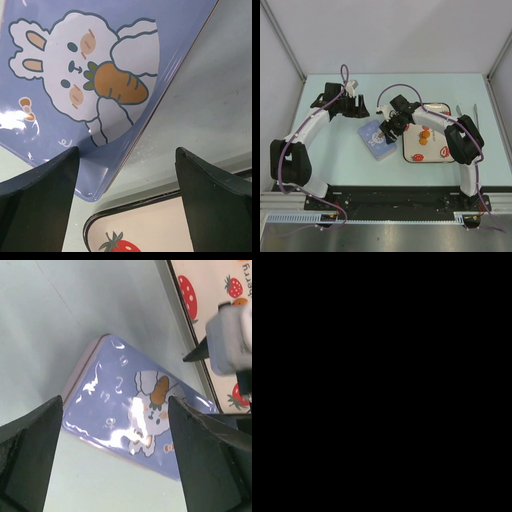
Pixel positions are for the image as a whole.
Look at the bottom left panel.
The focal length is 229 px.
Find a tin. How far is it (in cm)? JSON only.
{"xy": [126, 430], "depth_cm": 26.1}
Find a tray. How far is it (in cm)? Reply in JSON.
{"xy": [203, 260], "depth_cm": 34.5}
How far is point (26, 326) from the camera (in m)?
0.256
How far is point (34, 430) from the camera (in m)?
0.098
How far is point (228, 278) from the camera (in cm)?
36.8
